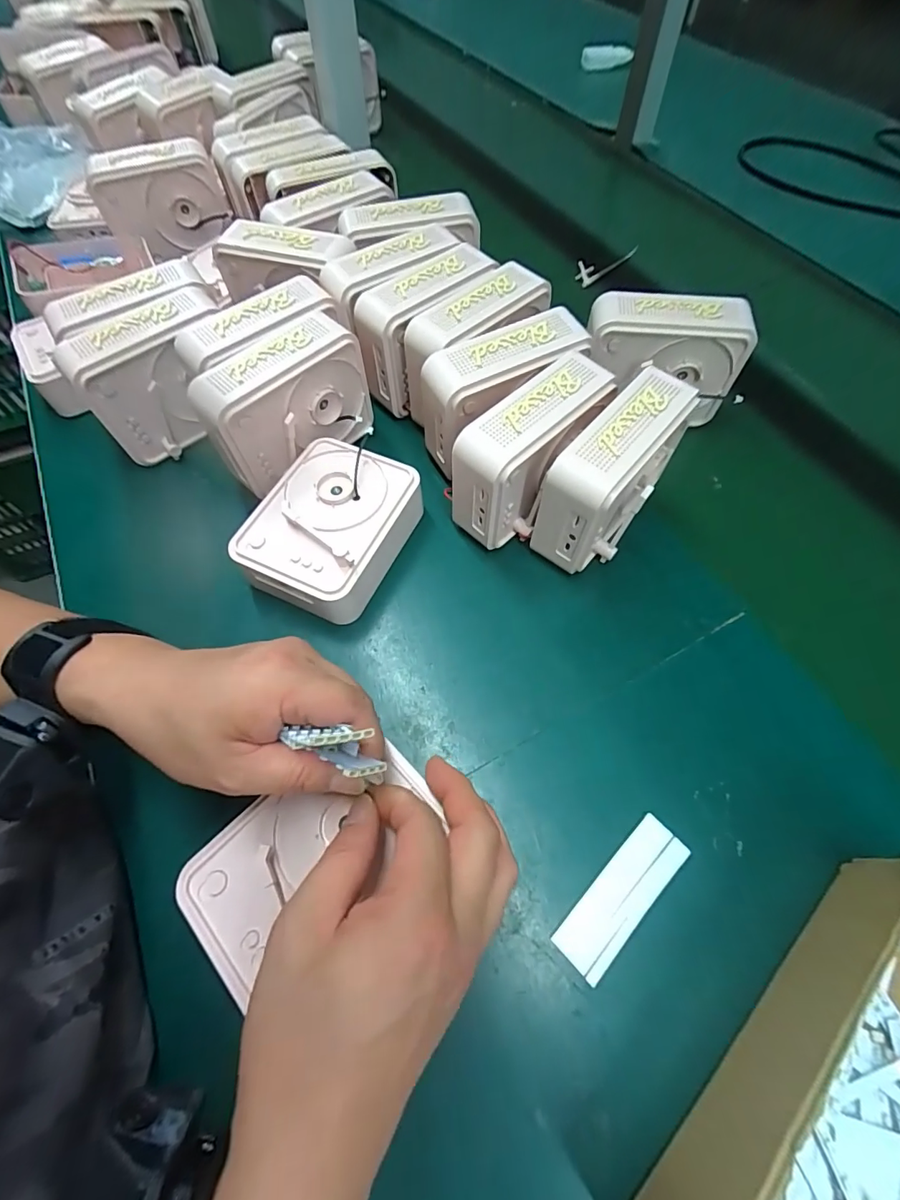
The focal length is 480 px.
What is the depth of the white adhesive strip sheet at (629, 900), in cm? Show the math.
Edge pixels: (670, 830), (570, 964)
Real span ≈ 9.2 cm
Span in the image = √((670 - 570)² + (964 - 830)²) = 167 px
Distance = focal length · real span / span in the image = 480 · 9.2 / 167 = 26.4 cm
